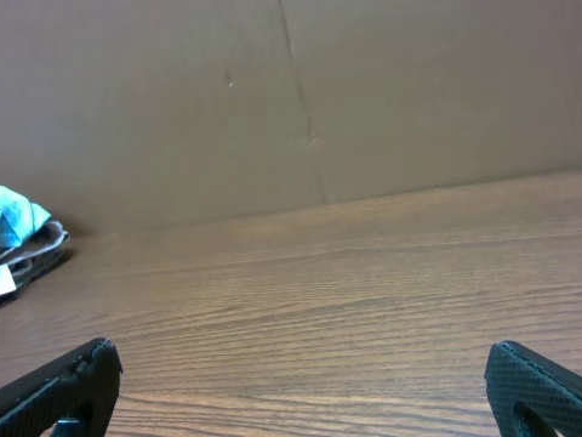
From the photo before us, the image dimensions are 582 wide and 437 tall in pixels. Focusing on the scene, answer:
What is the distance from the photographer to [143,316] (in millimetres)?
486

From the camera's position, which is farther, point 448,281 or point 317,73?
point 317,73

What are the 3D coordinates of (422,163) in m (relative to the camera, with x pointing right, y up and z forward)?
(0.197, 0.083, 0.583)

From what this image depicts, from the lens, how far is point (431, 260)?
44.0cm

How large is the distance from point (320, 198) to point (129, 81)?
1.147ft

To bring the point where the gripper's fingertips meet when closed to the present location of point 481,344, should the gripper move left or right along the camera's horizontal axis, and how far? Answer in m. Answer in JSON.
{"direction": "right", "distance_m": 0.155}

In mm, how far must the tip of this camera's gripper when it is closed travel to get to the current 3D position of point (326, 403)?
240

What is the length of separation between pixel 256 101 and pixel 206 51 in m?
0.097

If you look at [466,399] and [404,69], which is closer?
[466,399]

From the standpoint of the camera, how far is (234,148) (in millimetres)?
633

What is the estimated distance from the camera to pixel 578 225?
428 mm

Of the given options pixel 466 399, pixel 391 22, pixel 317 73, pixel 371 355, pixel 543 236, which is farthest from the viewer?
pixel 317 73

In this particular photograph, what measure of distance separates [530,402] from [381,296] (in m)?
0.335

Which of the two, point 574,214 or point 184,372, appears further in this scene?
point 574,214

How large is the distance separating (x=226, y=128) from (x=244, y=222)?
157mm

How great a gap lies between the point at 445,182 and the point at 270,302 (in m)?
0.332

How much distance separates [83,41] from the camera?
0.592 meters

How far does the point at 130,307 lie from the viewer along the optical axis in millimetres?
513

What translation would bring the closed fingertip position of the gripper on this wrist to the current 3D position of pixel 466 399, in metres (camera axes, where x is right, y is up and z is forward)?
(0.124, -0.096, 0.184)

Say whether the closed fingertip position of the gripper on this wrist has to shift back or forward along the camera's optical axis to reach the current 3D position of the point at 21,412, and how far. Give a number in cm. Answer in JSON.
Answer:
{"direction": "back", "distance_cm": 3.0}

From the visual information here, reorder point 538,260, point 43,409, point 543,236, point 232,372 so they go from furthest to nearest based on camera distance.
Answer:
point 543,236 → point 538,260 → point 232,372 → point 43,409

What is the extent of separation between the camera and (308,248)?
0.534 metres

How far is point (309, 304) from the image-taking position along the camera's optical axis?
1.396 feet

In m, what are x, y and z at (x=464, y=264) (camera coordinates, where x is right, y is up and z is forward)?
(0.188, -0.049, 0.418)

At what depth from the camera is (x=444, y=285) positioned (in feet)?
1.292

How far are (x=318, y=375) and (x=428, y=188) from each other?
376 millimetres

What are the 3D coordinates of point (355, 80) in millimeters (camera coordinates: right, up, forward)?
(90, 191, 543)
